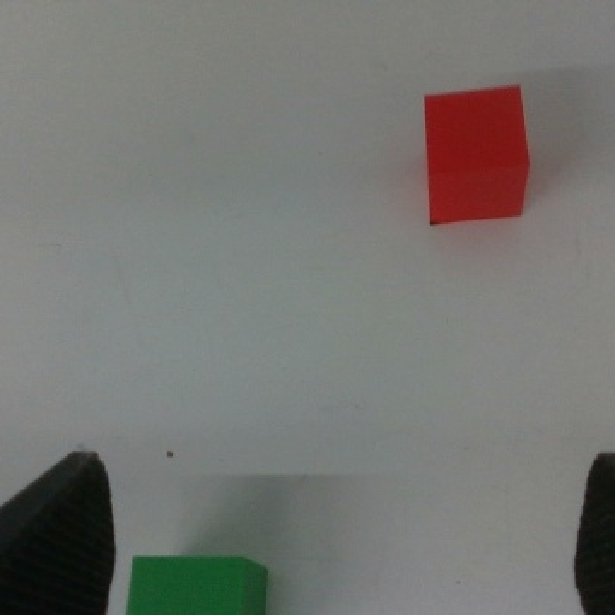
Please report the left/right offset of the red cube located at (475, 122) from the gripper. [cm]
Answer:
right by 8.2
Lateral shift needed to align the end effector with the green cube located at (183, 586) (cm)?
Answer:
left by 5.8
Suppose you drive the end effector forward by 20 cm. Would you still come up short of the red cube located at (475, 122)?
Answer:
yes
